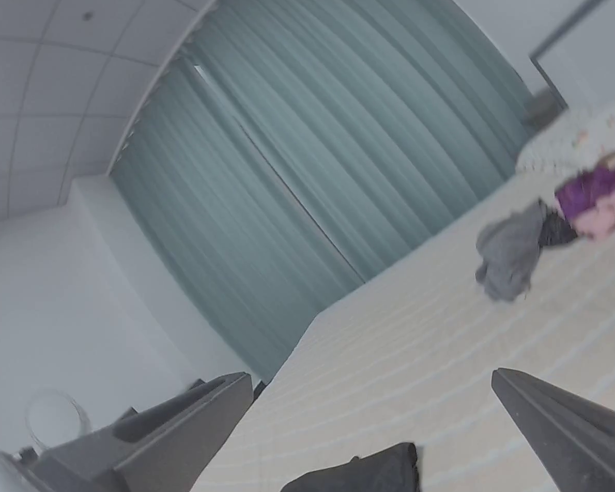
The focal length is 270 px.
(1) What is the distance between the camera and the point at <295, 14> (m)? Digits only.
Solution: 1.58
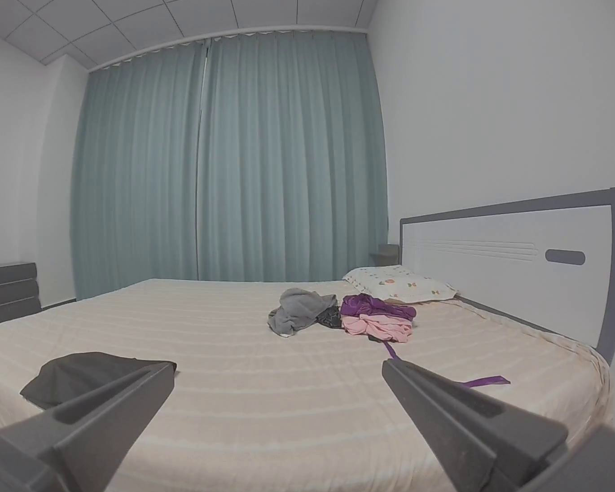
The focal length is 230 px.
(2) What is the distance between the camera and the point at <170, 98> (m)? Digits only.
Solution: 1.83
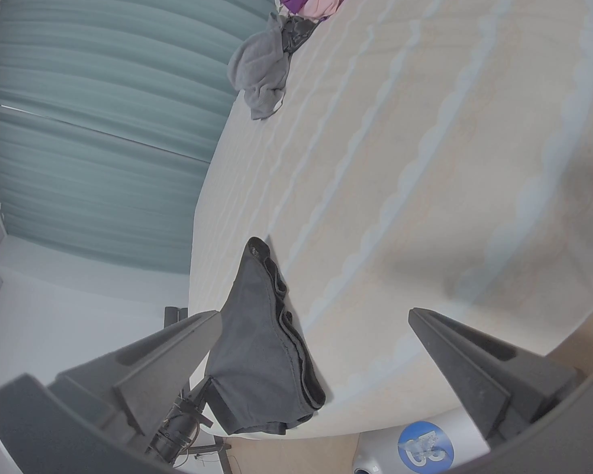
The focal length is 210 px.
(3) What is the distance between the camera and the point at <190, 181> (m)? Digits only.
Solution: 1.71
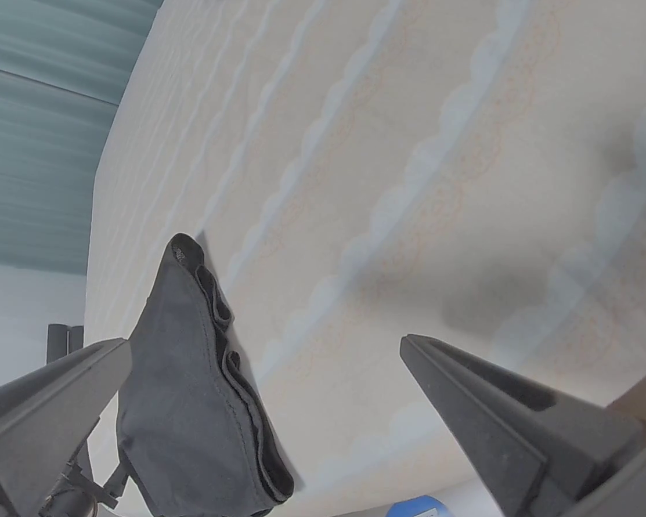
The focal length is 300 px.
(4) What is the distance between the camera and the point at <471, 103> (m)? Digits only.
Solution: 0.12
